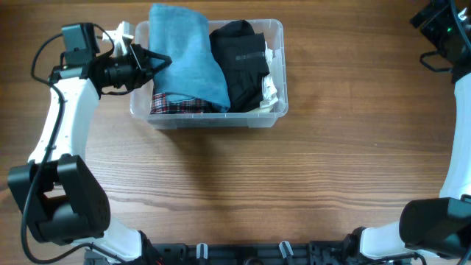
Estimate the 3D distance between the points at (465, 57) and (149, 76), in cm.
56.8
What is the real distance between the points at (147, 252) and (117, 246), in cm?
12.9
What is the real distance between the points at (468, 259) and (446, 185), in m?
0.11
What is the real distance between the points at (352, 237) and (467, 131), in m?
0.36
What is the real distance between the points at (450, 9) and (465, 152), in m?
0.30
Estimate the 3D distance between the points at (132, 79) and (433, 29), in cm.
59.2
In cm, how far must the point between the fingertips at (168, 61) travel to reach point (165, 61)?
1.6
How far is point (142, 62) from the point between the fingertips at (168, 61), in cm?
8.3
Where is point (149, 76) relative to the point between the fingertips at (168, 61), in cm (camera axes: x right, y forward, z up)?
-2.8, -6.4, -4.7
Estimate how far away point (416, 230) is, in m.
0.45
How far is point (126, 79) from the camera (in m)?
0.70
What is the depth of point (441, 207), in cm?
40.9
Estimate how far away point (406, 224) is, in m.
0.49
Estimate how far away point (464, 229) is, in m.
0.45
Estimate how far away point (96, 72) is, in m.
0.59
